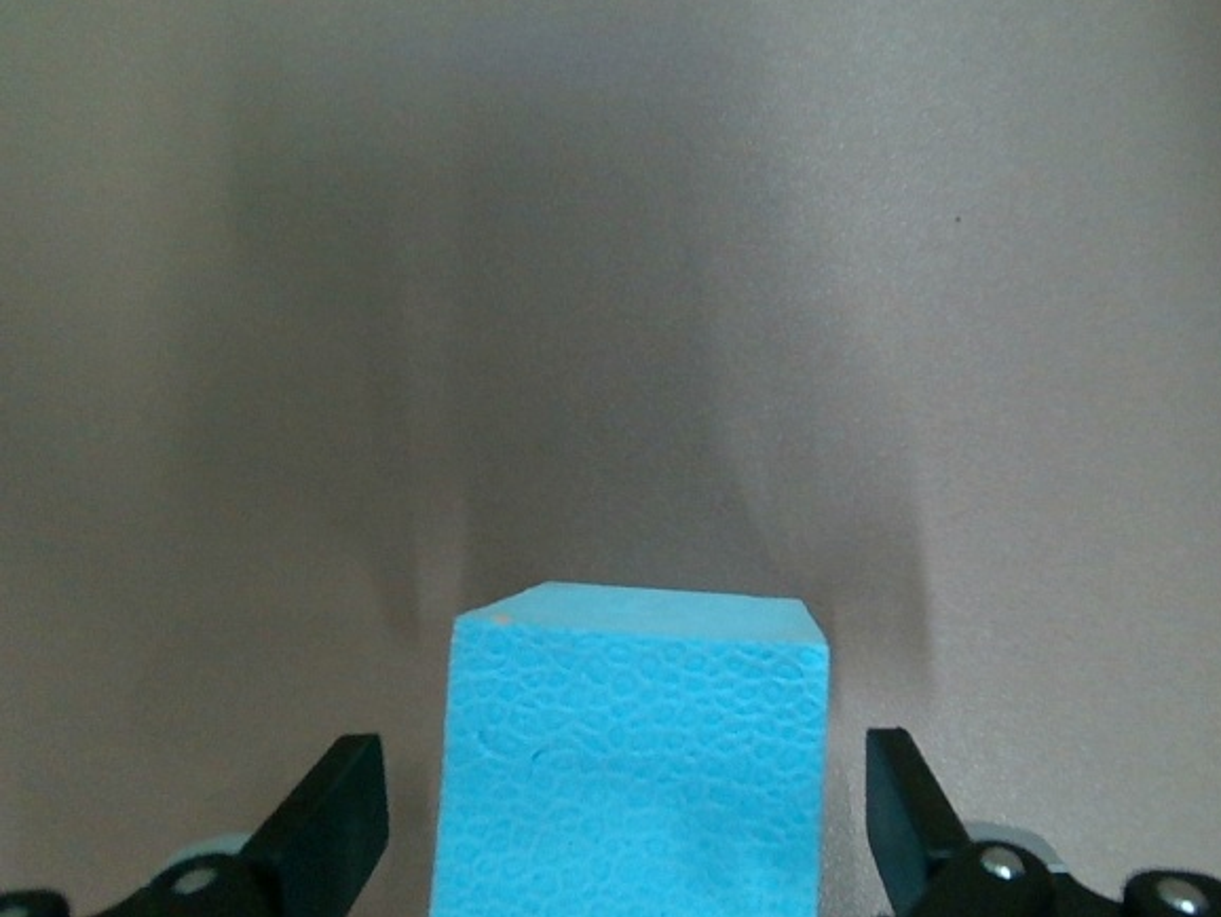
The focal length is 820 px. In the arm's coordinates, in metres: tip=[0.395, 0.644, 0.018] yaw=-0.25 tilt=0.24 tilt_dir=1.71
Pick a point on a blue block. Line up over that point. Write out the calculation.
Blue block: at (630, 772)
Going straight down, the gripper lands at: (627, 744)
Offset right in the image ≈ 0.008 m
Offset up in the image ≈ 0.006 m (measured in the arm's xy plane; from this camera angle, the point appears below the landing spot)
Image right, in the arm's axes = (cos(yaw), sin(yaw)) = (cos(-0.25), sin(-0.25)) = (0.969, -0.247)
Image up, in the arm's axes = (-sin(yaw), cos(yaw)) = (0.247, 0.969)
Move = offset right × image right + offset up × image up = 0.008 × (0.969, -0.247) + 0.006 × (0.247, 0.969) = (0.009, 0.004) m
New position = tip + move = (0.395, 0.644) + (0.009, 0.004) = (0.404, 0.648) m
Distance to move = √(0.009² + 0.004²) = 0.010 m
Lined up already (within 0.02 m)? 0.010 < 0.02, so yes
